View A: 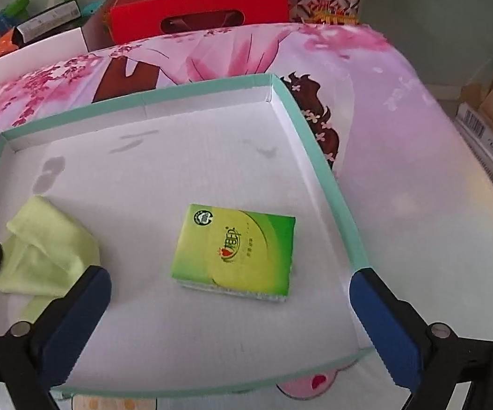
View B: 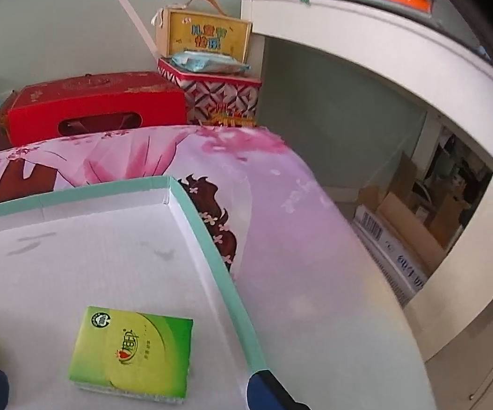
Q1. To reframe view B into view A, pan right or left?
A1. left

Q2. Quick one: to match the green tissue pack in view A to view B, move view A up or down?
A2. down

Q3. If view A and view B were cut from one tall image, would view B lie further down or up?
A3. up

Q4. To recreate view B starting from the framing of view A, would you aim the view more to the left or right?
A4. right

